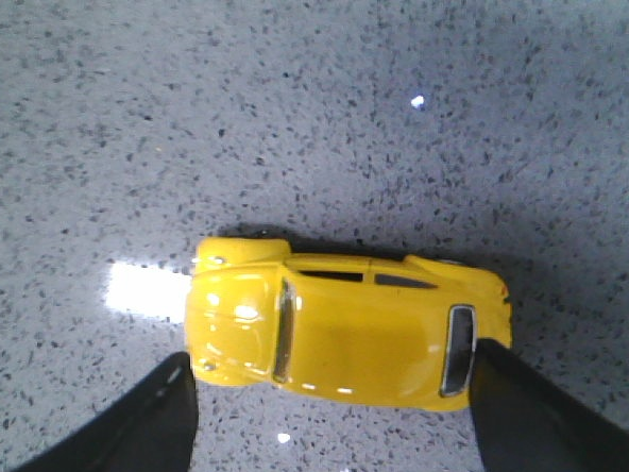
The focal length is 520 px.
How much more forward travel do the fingers need to be level with the car? Tell me briefly.
=> Roughly 3.1cm ahead of the tips.
